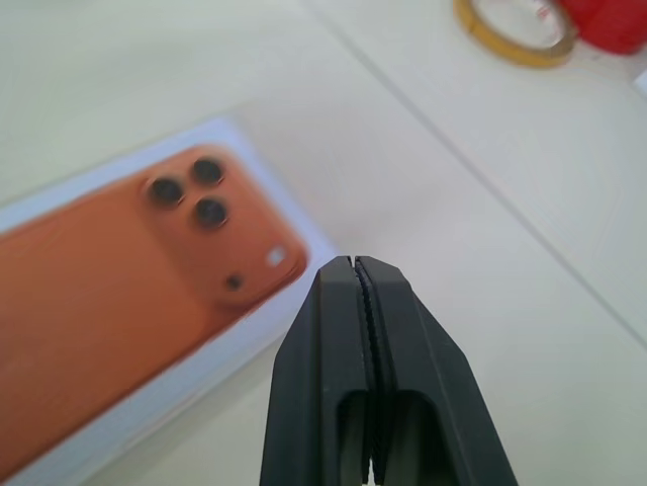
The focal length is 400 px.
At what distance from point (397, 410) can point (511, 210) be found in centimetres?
21.7

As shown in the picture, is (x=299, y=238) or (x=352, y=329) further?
(x=299, y=238)

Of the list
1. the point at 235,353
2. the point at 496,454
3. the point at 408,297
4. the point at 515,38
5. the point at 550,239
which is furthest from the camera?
the point at 515,38

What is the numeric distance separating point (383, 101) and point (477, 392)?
0.236 m

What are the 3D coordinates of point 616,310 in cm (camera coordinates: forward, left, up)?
(22.6, -17.1, -3.9)

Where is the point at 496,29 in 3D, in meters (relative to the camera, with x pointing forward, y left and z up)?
(0.334, -0.151, 0.180)

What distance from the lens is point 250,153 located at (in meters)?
0.213

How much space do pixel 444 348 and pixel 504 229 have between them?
0.193m

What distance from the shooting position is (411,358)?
0.205ft

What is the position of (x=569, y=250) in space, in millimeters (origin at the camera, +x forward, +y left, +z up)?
(239, -152, -5)

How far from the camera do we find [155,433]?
0.139 meters

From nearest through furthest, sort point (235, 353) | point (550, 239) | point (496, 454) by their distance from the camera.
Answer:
point (496, 454) → point (235, 353) → point (550, 239)

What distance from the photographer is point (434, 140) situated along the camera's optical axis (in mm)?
258

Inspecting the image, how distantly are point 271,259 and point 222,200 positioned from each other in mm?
35

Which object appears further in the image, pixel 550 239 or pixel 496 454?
pixel 550 239

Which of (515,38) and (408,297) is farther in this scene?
(515,38)

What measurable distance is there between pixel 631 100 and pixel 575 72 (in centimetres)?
5.2

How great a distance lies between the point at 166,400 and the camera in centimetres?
14.5

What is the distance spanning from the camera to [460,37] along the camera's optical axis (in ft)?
1.047

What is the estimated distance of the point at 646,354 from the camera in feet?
0.708

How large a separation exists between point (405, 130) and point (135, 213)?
171 millimetres

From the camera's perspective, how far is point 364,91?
26.5 centimetres

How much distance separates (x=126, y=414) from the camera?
14.0 centimetres
